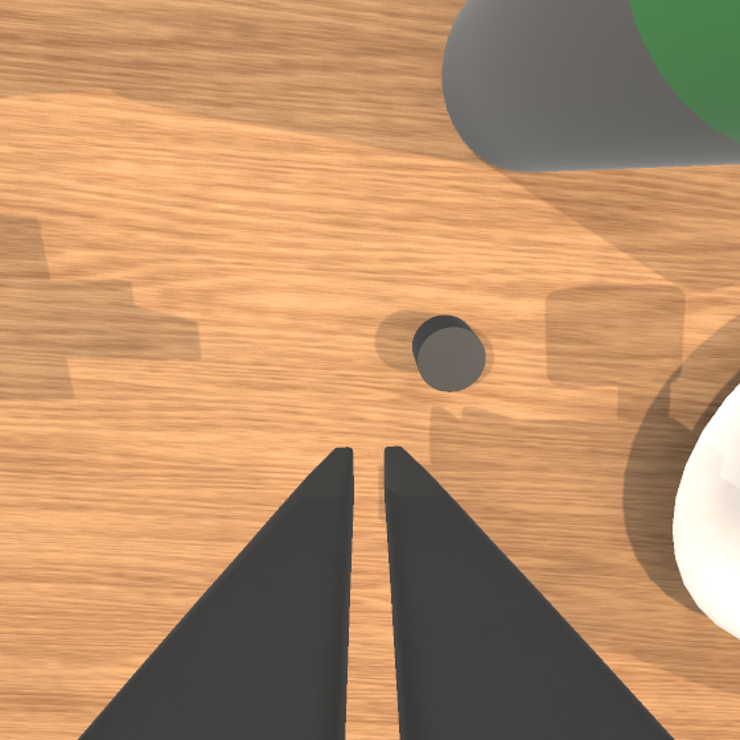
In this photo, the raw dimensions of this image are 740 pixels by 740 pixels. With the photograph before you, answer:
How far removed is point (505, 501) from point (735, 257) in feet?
0.37

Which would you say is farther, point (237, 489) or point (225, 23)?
point (237, 489)

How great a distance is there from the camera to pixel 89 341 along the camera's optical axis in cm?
17.8

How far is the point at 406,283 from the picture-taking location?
0.574 ft

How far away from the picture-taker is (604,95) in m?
0.07

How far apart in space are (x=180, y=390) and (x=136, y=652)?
118mm

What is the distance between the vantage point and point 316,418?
19.0cm

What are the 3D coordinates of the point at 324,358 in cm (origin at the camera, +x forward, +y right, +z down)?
(18.3, -1.5, -0.4)

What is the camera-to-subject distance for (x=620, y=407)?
192mm

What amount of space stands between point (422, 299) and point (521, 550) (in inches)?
4.24

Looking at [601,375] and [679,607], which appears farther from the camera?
[679,607]

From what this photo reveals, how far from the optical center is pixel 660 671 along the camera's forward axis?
23.5 centimetres

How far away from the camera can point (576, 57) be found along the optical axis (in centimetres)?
7.0

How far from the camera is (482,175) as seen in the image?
165mm

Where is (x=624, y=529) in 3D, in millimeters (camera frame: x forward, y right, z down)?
(209, 98, 61)

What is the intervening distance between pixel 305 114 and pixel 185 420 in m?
0.11

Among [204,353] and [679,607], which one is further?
[679,607]

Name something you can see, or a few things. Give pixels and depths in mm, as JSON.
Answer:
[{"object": "cap", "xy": [448, 353], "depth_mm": 166}, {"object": "can", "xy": [596, 83], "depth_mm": 70}]
